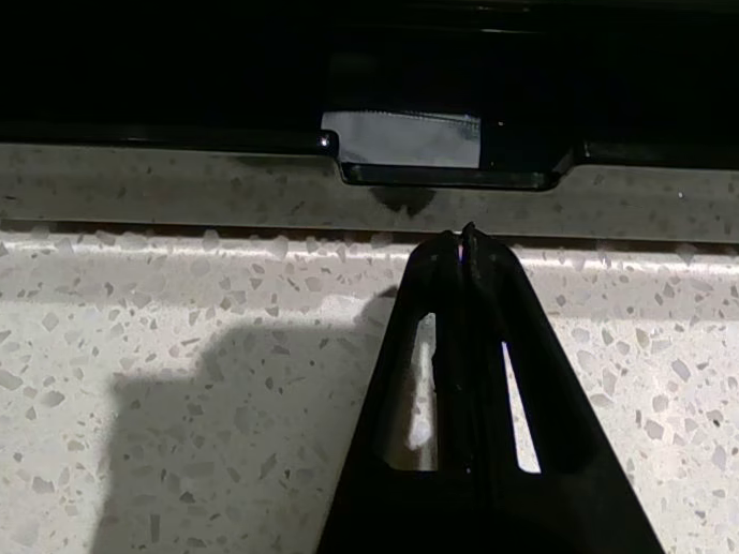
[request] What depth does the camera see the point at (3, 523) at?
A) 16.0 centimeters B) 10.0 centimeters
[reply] A
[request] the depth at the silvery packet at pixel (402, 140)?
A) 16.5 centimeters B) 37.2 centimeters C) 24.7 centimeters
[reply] A
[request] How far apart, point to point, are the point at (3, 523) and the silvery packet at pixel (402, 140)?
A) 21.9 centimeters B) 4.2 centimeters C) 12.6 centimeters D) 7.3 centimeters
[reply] C
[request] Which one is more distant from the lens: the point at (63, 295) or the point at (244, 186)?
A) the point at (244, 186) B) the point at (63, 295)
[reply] B
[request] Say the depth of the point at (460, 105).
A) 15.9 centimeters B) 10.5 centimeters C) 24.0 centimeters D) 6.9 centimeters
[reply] A
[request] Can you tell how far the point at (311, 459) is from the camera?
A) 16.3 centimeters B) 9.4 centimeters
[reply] A
